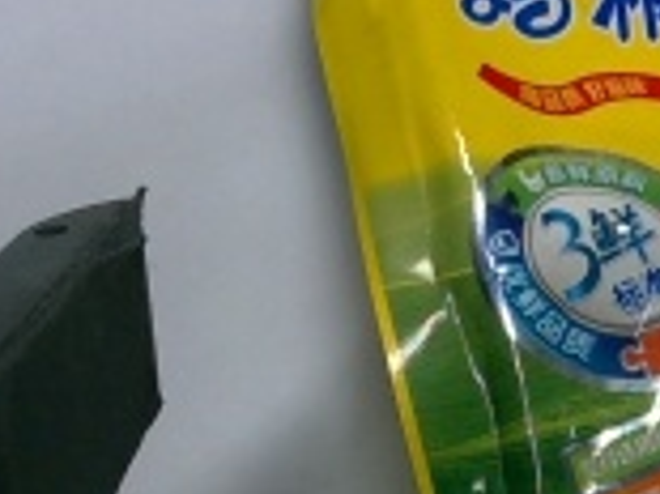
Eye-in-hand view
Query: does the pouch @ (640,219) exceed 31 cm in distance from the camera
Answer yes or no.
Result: No.
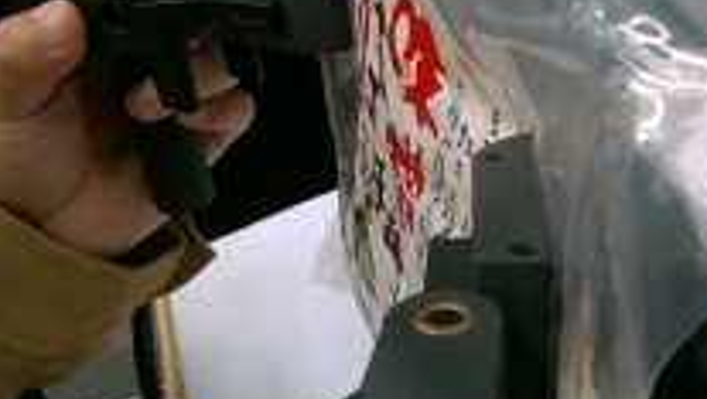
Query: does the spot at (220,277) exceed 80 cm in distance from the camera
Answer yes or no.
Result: No.
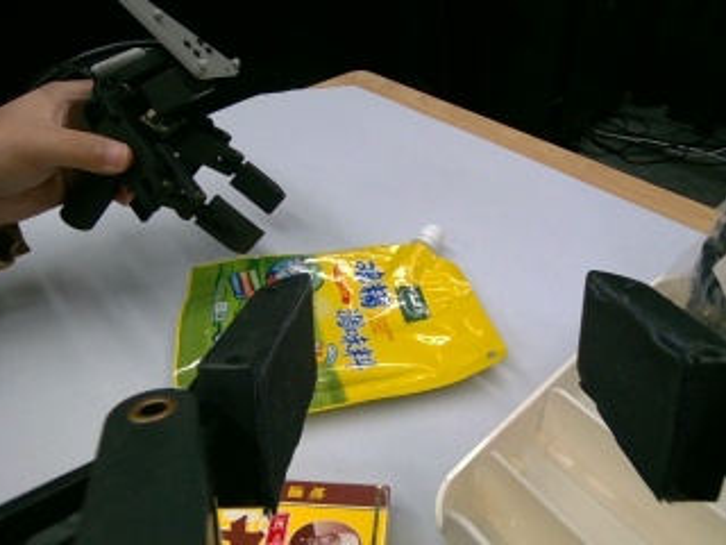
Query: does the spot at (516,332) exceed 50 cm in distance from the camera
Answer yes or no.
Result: No.
